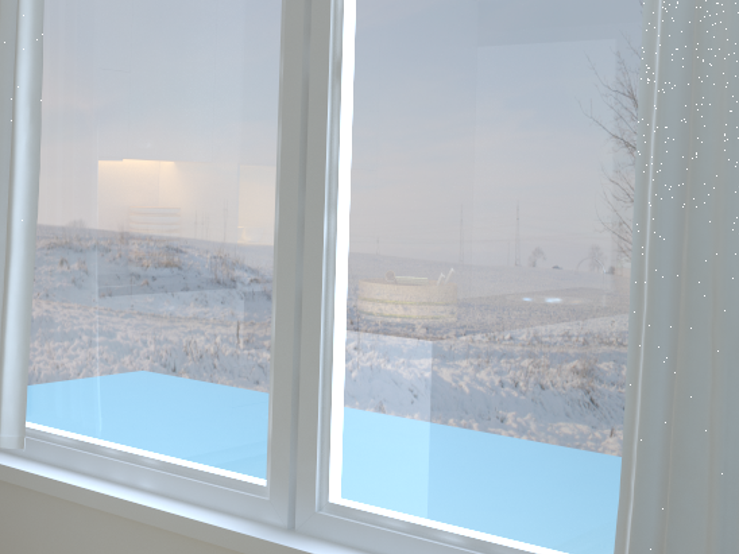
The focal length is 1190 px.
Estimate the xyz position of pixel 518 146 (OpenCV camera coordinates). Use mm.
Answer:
(341, -302, 2768)

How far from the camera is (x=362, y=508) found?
3.06m

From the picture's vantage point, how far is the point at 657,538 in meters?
2.44

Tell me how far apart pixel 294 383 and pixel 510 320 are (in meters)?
0.65

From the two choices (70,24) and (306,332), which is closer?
(306,332)

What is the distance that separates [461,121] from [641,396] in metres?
0.79

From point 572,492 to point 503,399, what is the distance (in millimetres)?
250

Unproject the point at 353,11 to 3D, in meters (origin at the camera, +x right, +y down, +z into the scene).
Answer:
(-0.04, -0.68, 3.02)

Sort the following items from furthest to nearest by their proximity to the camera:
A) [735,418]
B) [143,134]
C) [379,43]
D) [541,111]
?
[143,134] → [379,43] → [541,111] → [735,418]

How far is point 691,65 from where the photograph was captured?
2400 millimetres

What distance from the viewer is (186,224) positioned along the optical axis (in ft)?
11.1

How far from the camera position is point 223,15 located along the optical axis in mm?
3283

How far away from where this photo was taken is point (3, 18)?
3595 millimetres

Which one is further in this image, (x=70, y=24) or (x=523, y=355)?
(x=70, y=24)

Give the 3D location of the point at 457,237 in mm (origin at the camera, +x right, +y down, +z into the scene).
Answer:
(208, -95, 2872)

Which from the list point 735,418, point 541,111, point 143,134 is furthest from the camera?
point 143,134

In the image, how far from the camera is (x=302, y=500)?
3137 mm

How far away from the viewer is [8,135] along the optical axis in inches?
143

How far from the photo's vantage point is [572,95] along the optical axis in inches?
106

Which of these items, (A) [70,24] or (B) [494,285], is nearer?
(B) [494,285]

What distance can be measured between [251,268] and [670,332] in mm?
1237

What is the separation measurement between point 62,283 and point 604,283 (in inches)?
71.4

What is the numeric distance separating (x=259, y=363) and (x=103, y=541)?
29.8 inches
